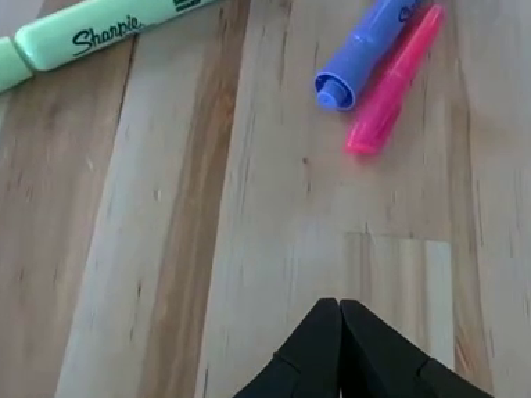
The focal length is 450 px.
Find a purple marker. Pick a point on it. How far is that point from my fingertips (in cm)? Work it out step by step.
Where the fingertips would meet: at (345, 324), depth ≈ 11.0 cm
Purple marker: at (343, 79), depth ≈ 17.3 cm
Ahead = object depth - fingertip depth = 17.3 - 11.0 = 6.3 cm
Right of the fingertips ≈ 0.5 cm
Down from the fingertips ≈ -8.3 cm
Total distance = sqrt(ahead^2 + right^2 + down^2) = sqrt(6.3^2 + 0.5^2 + (-8.3)^2) = 10.4 cm
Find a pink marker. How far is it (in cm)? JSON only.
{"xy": [381, 104], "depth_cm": 17.8}
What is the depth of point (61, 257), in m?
0.158
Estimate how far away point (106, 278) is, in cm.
15.7
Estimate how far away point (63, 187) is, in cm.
16.6
